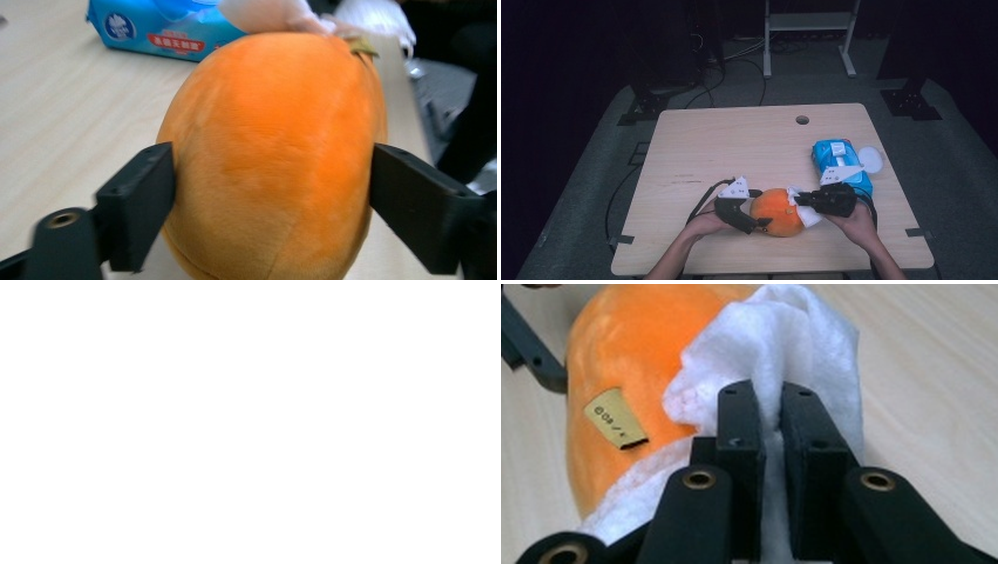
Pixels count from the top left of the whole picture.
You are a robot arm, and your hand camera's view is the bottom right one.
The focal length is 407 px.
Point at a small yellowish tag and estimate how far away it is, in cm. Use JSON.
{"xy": [616, 419], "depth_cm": 11.2}
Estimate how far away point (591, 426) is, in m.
0.117
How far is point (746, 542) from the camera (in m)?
0.077
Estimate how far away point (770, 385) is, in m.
0.102
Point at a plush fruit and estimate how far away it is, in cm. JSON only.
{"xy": [627, 346], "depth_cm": 12.8}
